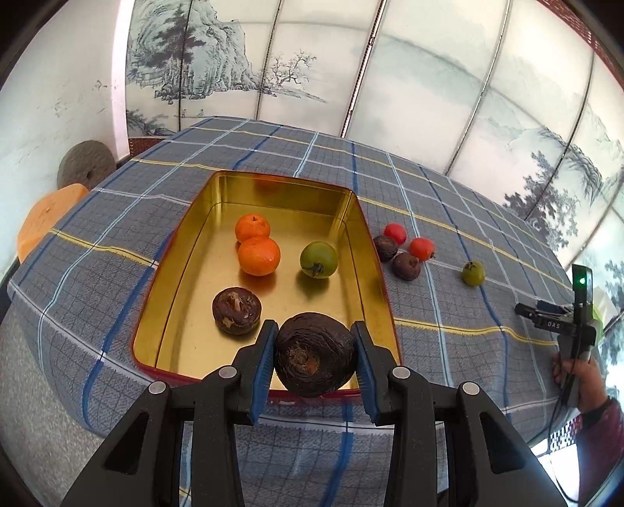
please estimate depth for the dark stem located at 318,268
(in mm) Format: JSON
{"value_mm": 220}
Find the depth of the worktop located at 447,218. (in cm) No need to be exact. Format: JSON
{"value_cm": 42}
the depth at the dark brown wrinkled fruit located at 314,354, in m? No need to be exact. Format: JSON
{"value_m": 0.10}
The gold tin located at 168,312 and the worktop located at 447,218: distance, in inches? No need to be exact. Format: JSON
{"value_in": 19}
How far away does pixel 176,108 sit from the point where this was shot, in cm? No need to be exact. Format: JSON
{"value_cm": 100}
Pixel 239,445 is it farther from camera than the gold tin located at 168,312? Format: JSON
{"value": false}
